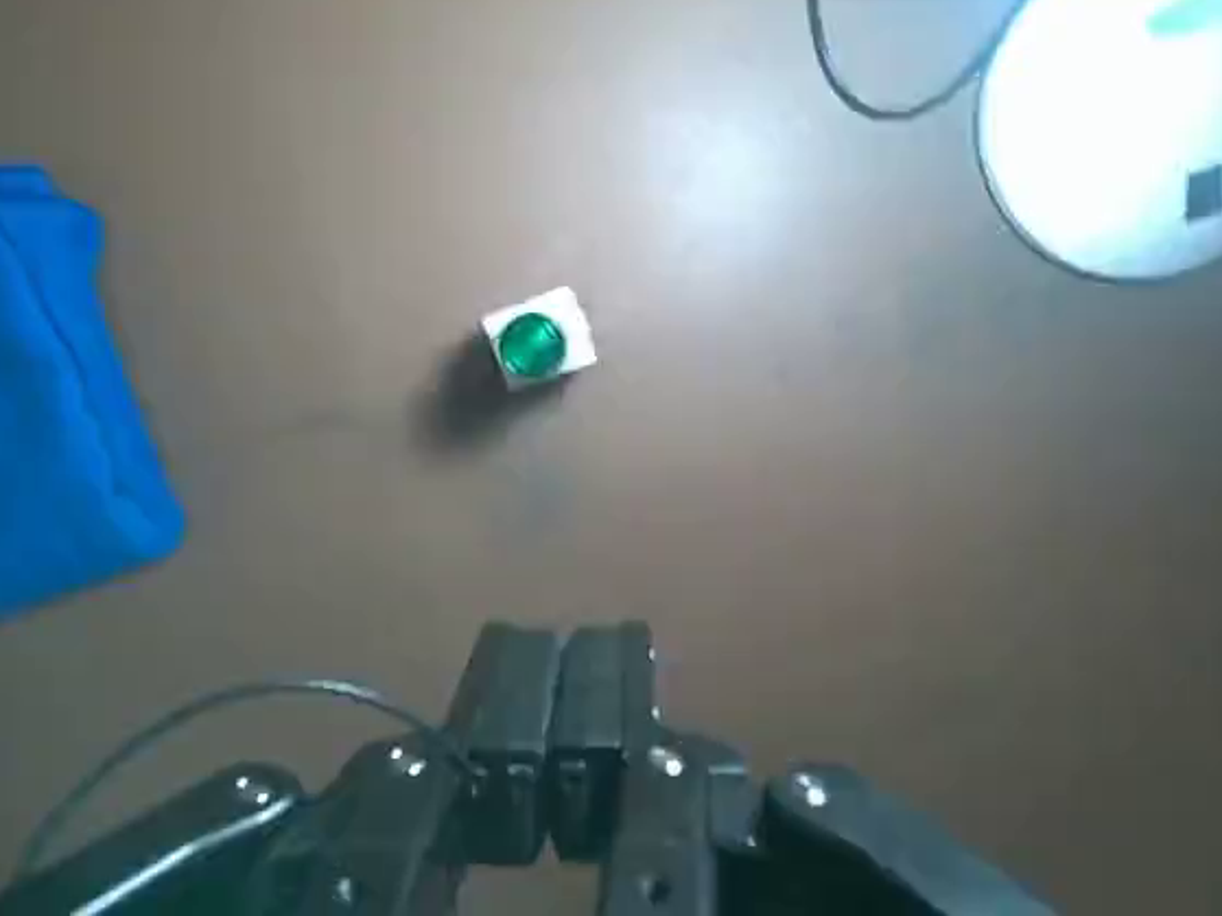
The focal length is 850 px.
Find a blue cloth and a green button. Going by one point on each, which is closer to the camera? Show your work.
Blue cloth: at (40, 495), depth ≈ 34.7 cm
Green button: at (532, 346), depth ≈ 29.2 cm
Comparison: 29.2 < 34.7
Closer to the camera: green button
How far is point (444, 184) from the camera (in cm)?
36.0
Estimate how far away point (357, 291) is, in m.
0.366
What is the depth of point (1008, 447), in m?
0.381
